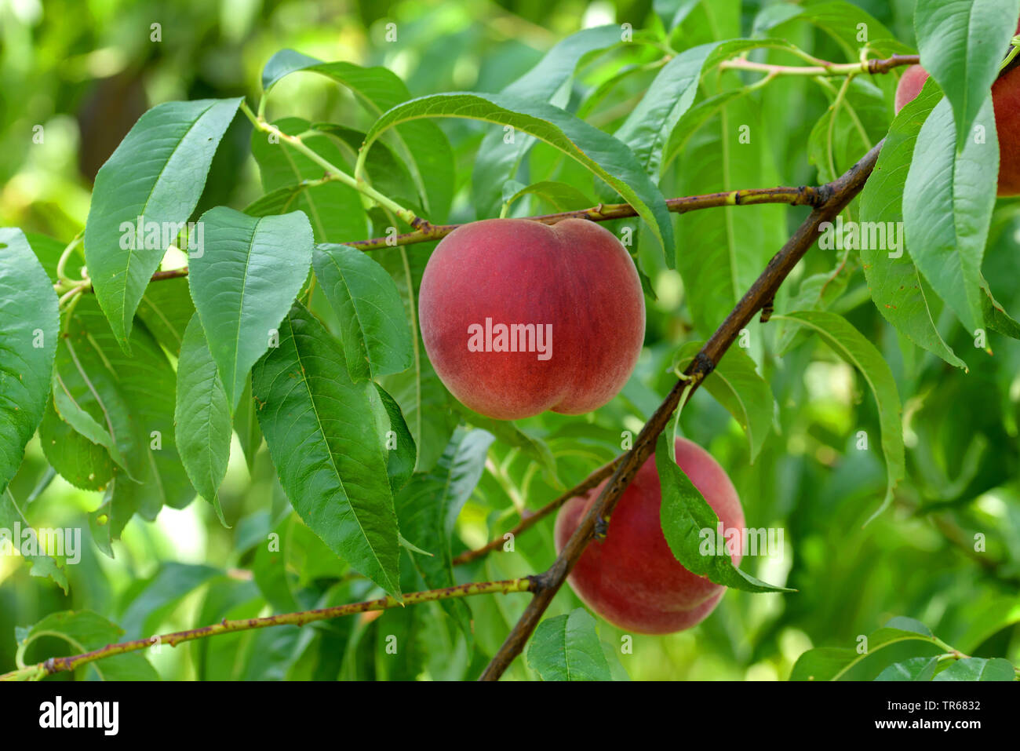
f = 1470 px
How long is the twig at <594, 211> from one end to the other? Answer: Approximately 238 mm
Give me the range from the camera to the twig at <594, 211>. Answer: Approximately 490 mm
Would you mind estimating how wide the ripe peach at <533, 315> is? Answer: Approximately 72 mm
